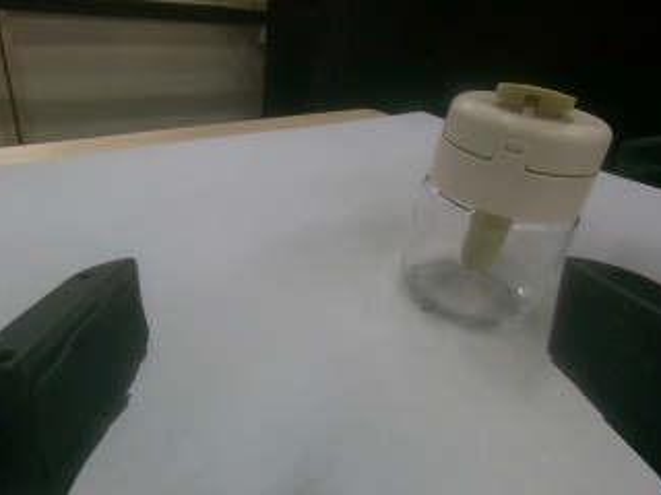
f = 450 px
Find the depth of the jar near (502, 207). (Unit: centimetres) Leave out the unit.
23.0
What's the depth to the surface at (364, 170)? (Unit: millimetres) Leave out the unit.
453
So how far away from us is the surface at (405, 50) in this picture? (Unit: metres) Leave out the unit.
1.025
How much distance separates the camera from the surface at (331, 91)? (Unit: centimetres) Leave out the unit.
130.8
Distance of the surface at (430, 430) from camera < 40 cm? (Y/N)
Y.
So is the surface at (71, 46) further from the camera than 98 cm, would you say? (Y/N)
Y.
